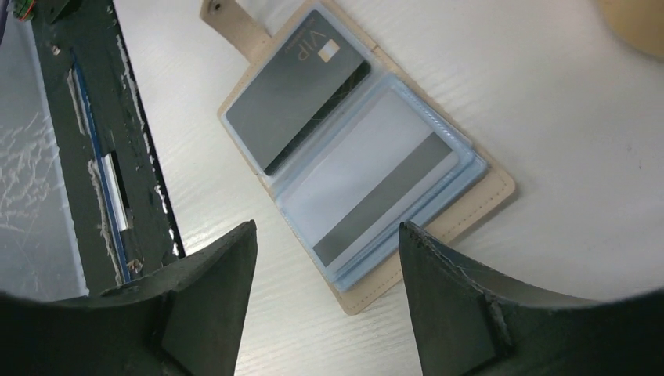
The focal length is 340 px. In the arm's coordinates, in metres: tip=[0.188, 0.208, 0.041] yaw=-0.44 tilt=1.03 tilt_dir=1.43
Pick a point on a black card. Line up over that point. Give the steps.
Black card: pixel (314, 70)
Going straight down, the gripper lands at: (349, 225)
Offset right in the image ≈ -0.021 m
Offset up in the image ≈ 0.085 m
Image right, in the arm's axes = (cos(yaw), sin(yaw)) = (cos(-0.44), sin(-0.44)) = (0.905, -0.426)
Image up, in the arm's axes = (-sin(yaw), cos(yaw)) = (0.426, 0.905)
Move = offset right × image right + offset up × image up = -0.021 × (0.905, -0.426) + 0.085 × (0.426, 0.905) = (0.017, 0.086) m
Target = tip + move = (0.188, 0.208) + (0.017, 0.086) = (0.205, 0.294) m
Length of the move = √(0.017² + 0.086²) = 0.088 m
Lined up before moving (within 0.02 m)? 0.088 ≥ 0.02, so no
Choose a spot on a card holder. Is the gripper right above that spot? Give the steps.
Card holder: pixel (360, 278)
Going straight down, the gripper lands at: (349, 225)
Offset right in the image ≈ 0.006 m
Offset up in the image ≈ -0.027 m
Image right, in the arm's axes = (cos(yaw), sin(yaw)) = (cos(-0.44), sin(-0.44)) = (0.905, -0.426)
Image up, in the arm's axes = (-sin(yaw), cos(yaw)) = (0.426, 0.905)
Move = offset right × image right + offset up × image up = 0.006 × (0.905, -0.426) + (-0.027) × (0.426, 0.905) = (-0.006, -0.027) m
Target = tip + move = (0.188, 0.208) + (-0.006, -0.027) = (0.182, 0.181) m
Length of the move = √((-0.006)² + (-0.027)²) = 0.028 m
Lined up (within 0.02 m)? 0.028 ≥ 0.02, so no
